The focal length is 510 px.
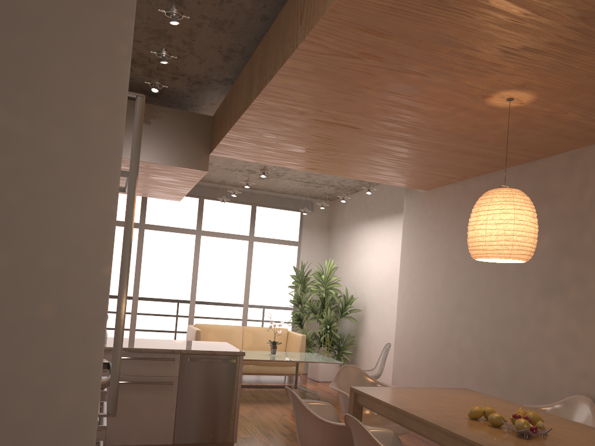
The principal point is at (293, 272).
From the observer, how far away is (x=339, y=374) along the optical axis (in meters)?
4.43

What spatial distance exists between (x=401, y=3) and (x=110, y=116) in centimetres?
186

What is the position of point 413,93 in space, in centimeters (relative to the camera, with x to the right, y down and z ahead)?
(77, -115, 329)

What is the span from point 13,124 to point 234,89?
12.1 ft

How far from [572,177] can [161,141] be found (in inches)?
146

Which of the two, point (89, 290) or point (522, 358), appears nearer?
point (89, 290)

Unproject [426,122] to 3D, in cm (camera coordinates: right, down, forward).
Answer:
(98, -111, 379)

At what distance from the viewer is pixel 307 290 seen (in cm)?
982

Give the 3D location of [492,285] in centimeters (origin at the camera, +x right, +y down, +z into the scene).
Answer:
(190, 12, 490)

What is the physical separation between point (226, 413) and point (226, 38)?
123 inches

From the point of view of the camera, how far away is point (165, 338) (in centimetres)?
934

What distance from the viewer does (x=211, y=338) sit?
836 cm

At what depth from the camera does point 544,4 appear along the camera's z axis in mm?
2226

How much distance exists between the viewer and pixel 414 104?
346 cm

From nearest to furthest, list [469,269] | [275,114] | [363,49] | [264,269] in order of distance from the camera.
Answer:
1. [363,49]
2. [275,114]
3. [469,269]
4. [264,269]

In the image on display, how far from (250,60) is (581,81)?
222cm

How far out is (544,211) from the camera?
439cm

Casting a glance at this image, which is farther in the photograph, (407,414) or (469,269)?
(469,269)

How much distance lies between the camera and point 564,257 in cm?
415

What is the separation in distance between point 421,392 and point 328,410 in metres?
0.69

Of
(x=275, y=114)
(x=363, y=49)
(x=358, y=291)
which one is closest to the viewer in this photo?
(x=363, y=49)

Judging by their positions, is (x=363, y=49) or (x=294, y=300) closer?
(x=363, y=49)

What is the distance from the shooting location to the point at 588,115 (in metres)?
3.42
